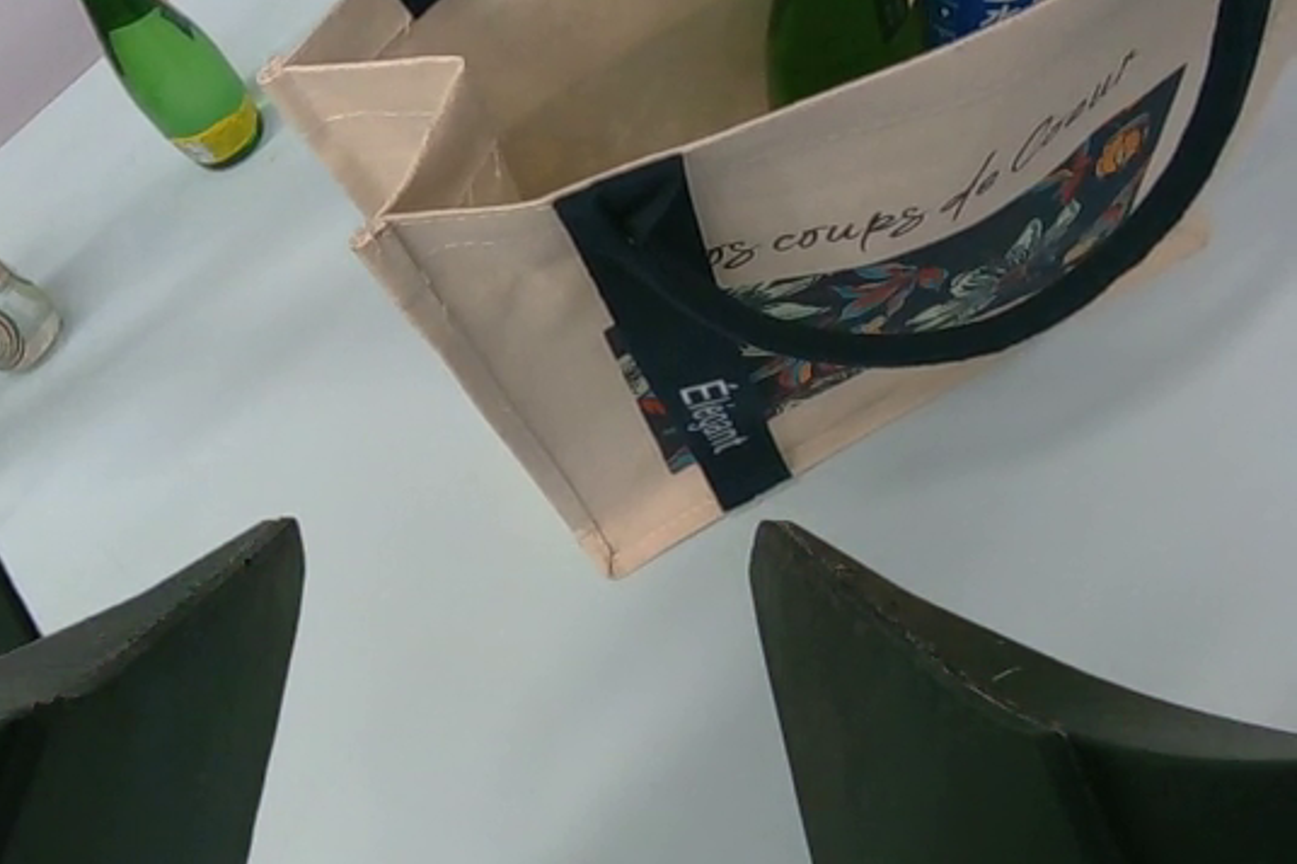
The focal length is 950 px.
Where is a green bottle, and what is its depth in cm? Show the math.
Position in the image: (180, 83)
Edge pixels: (114, 65), (175, 10)
Apparent size = √((175 − 114)² + (65 − 10)²) = 82 px
Physical size ≈ 5.3 cm
Depth = focal length × physical size ÷ apparent size = 950 × 5.3 ÷ 82 = 61.4 cm
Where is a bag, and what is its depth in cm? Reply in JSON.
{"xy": [686, 289], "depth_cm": 28.8}
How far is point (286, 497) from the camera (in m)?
0.548
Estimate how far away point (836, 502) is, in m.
0.452
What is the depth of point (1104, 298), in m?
0.455
